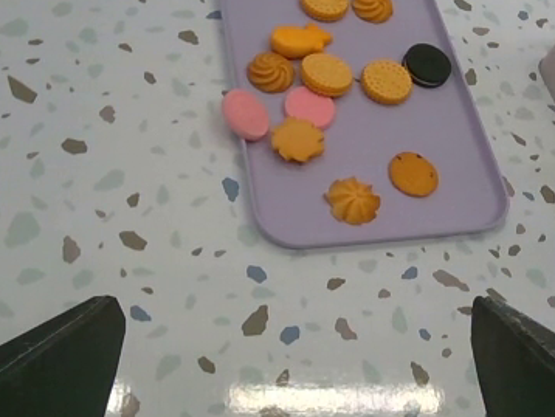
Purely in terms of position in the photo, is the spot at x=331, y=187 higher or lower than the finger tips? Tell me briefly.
In the photo, the spot at x=331, y=187 appears higher than the finger tips.

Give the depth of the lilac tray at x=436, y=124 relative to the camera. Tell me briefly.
Somewhere near 55.1 centimeters.

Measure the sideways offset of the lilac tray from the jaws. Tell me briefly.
From here, 10.9 centimeters right.

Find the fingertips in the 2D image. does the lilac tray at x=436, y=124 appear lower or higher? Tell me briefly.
The lilac tray at x=436, y=124 is higher in the 2D image.

